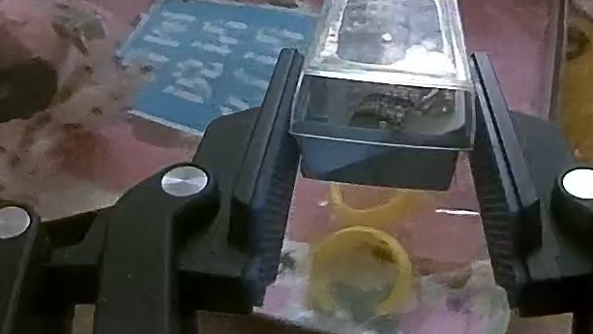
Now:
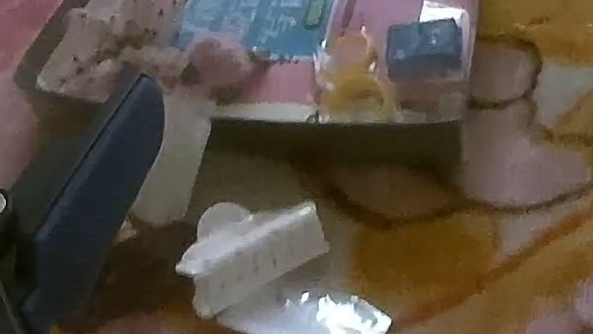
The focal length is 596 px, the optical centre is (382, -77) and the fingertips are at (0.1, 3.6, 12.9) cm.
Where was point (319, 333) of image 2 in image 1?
out of view
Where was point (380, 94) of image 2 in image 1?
[391, 255]
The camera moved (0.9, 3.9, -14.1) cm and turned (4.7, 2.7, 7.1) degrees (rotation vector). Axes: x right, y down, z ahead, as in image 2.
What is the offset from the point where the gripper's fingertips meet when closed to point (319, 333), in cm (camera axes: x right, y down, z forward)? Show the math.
In image 1: out of view, so can't triangulate
Depth ≈ 20.6 cm
Right of the camera ≈ -2.6 cm
Down from the camera ≈ 17.2 cm
Offset = (right, down, depth) - fingertips = (-2.6, 17.2, 20.6) - (0.1, 3.6, 12.9) = (-2.7, 13.6, 7.7) cm
Would the fingertips close on that exact spot? no
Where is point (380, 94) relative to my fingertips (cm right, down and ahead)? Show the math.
In image 1: (391, 255)
Lens distortion: too large to triangulate
Depth ≈ 32.2 cm
Right of the camera ≈ -0.1 cm
Down from the camera ≈ 9.5 cm
Offset = (right, down, depth) - fingertips = (-0.1, 9.5, 32.2) - (0.1, 3.6, 12.9) = (-0.2, 5.9, 19.3) cm
Would the fingertips close on that exact spot? no
